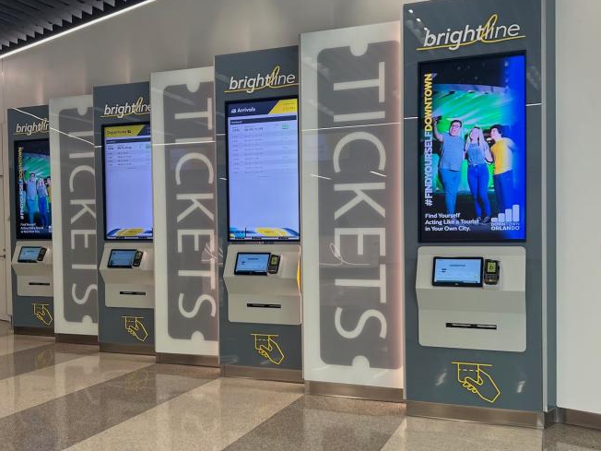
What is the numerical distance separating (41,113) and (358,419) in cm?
549

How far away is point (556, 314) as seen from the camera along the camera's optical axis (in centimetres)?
462

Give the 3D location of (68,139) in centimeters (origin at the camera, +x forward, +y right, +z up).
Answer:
(734, -262, 97)

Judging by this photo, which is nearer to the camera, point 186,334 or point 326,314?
point 326,314

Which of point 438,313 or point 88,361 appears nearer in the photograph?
point 438,313

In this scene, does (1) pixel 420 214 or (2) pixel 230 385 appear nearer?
(1) pixel 420 214

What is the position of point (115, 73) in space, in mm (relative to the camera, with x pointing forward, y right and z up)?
(7684, -2176, 1788)

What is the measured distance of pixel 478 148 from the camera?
456 centimetres

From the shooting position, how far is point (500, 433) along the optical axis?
172 inches

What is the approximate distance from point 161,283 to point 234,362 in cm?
112

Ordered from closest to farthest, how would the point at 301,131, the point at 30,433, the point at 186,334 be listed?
1. the point at 30,433
2. the point at 301,131
3. the point at 186,334

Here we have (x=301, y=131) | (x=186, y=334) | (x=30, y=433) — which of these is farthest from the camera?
(x=186, y=334)

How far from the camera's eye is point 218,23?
677 centimetres

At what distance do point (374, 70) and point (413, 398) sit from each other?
2.46 m

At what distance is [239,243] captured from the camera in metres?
5.84

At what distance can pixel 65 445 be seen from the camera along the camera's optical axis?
13.6 ft

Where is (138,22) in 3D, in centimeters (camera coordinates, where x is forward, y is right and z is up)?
(742, -183, 229)

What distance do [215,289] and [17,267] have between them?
3.28 meters

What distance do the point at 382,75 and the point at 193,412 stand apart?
9.55 ft

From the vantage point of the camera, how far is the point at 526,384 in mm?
4484

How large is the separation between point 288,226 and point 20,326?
14.8 feet

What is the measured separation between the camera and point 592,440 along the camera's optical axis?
4.29 meters

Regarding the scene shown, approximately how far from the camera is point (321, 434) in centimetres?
440
